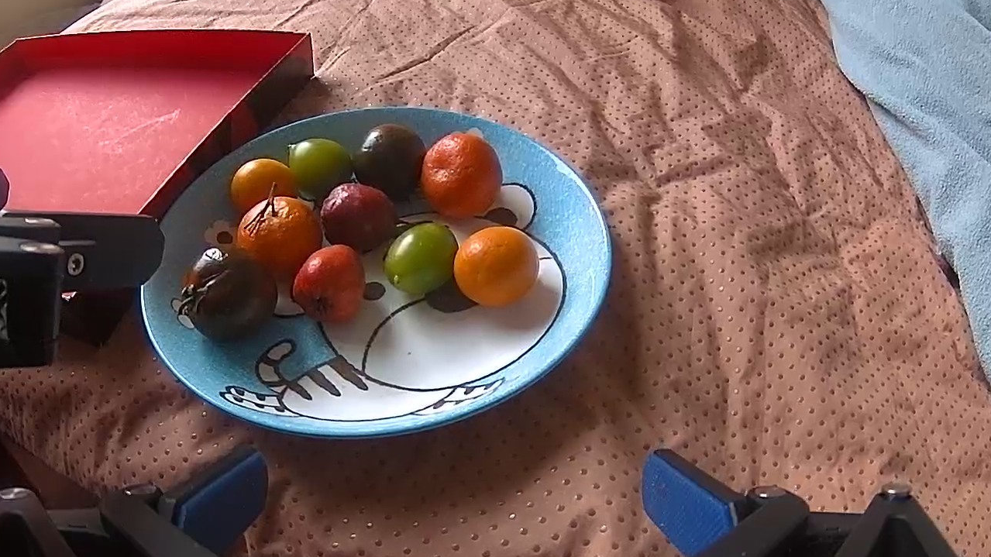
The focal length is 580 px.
6 cm: is the orange fruit seen at [497, 261] wider than that? (Y/N)
N

Estimate, in the real 3D scene, the distance from the orange fruit seen at [497, 261] to the pink dotted bedspread seen at [781, 331]. (in cm)
13.0 cm

What's the range from the camera to the pink dotted bedspread seen at [781, 331] (cm)?
22.6 cm

